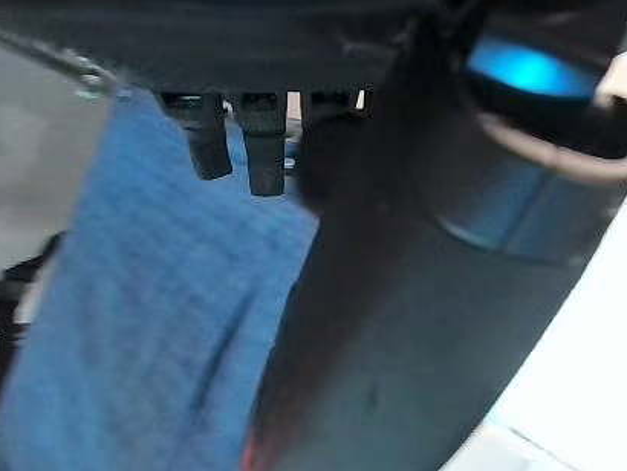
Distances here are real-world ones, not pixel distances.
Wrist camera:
1. what is distance between point x=187, y=269 and point x=268, y=442
272 mm
2. dist point x=118, y=378 to point x=220, y=334?
118 mm
3. Point x=227, y=234 — depth?
314 mm
4. Could you tell me how far apart point x=227, y=234 and point x=220, y=360 really are?
83 mm
5. Please report the distance between the lens and point x=187, y=269.
330 mm
6. Is point x=220, y=334 farther from the camera than point x=118, y=378, or is it the other way around?
point x=118, y=378
7. I'd like to know which is nearer the camera: point x=133, y=72 or point x=220, y=360.
point x=133, y=72
